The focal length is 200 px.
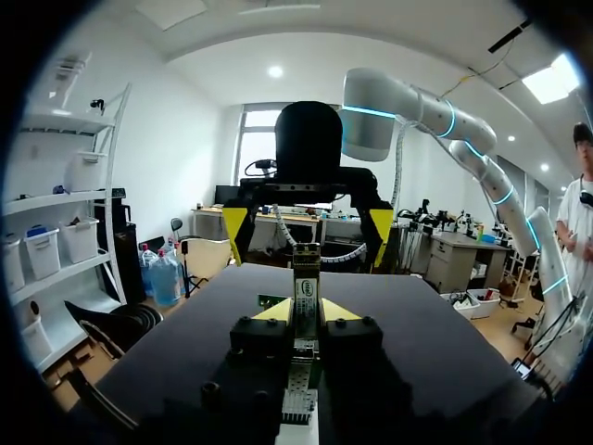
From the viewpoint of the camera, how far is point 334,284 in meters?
0.566

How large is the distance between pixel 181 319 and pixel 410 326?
18.92 inches

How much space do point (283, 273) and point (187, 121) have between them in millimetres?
2623

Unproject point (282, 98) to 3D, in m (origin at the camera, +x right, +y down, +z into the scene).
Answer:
(-0.379, -2.060, 2.641)

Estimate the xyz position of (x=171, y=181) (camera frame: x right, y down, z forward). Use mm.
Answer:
(-1710, -580, 2020)

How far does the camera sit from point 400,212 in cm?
232.5

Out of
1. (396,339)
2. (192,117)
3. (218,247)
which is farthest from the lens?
(192,117)

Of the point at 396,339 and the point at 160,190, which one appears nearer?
the point at 396,339

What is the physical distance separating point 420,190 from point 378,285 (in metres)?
2.788

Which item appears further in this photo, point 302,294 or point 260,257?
point 260,257

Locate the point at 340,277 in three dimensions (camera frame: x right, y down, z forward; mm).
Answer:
(114, 166, 615)

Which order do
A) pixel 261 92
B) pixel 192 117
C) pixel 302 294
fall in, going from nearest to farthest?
pixel 302 294 < pixel 192 117 < pixel 261 92

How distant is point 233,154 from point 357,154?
324.0cm

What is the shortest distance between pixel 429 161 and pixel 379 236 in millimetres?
3326

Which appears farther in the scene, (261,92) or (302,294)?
(261,92)

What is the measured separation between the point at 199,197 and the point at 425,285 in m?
3.019

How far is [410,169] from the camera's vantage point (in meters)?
2.728

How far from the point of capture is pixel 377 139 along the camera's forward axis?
289mm

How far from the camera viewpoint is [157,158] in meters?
1.693

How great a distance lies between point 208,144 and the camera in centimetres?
263.1

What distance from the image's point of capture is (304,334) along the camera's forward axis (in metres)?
0.107

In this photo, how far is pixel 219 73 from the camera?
5.854ft

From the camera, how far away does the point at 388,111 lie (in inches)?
10.18
